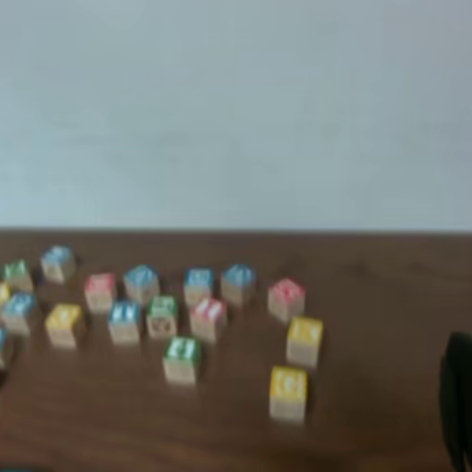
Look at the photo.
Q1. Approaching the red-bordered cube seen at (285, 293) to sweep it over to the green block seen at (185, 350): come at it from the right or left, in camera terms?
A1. right

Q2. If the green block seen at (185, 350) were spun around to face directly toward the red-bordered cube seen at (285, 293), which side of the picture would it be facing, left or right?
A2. right

